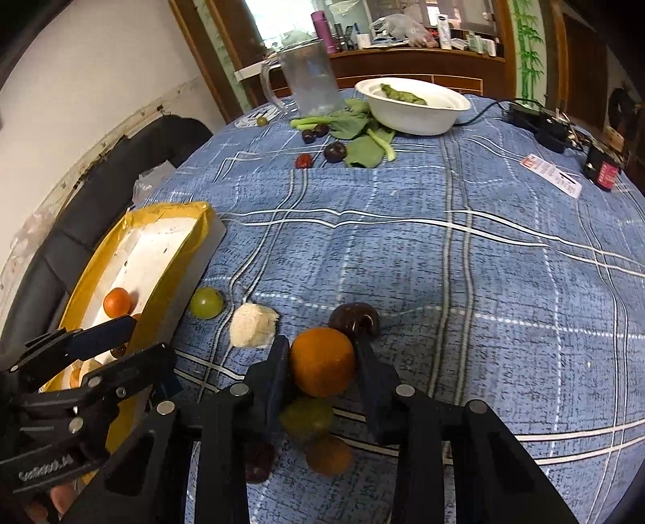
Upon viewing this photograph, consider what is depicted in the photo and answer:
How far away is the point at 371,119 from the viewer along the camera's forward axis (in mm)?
278

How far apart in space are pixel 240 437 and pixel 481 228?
195 millimetres

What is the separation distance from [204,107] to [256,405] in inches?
69.06

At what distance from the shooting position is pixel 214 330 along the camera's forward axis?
166 millimetres

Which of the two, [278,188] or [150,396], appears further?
[278,188]

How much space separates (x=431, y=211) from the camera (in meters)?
0.18

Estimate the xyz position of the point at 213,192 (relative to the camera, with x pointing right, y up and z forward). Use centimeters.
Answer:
(-13.6, 11.1, 28.7)

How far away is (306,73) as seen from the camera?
0.28 m

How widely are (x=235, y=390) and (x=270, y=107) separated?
612mm

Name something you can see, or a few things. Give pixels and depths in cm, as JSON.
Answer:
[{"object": "orange", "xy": [323, 361], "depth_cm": 10.1}, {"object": "green fruit", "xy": [306, 417], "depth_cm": 10.3}, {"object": "brown fruit", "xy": [329, 456], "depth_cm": 9.1}, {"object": "dark plum", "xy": [355, 319], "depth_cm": 12.7}]

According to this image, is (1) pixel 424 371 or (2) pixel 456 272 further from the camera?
(2) pixel 456 272

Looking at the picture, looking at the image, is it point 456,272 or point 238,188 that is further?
point 238,188

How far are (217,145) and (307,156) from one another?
0.28m

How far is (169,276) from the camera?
165mm

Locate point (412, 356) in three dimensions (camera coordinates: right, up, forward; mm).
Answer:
(52, -43, 124)

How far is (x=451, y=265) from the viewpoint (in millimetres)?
147

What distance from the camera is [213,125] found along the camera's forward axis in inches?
50.86

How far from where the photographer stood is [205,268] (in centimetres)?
20.5
